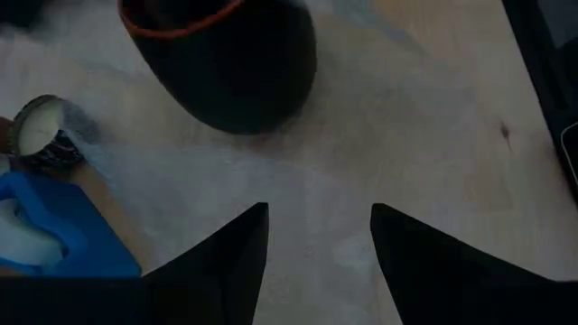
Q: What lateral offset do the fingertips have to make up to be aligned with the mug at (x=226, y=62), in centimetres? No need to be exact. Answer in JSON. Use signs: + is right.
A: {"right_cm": -4}
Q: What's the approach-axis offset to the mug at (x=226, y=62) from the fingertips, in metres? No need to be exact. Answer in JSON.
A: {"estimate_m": 0.06}
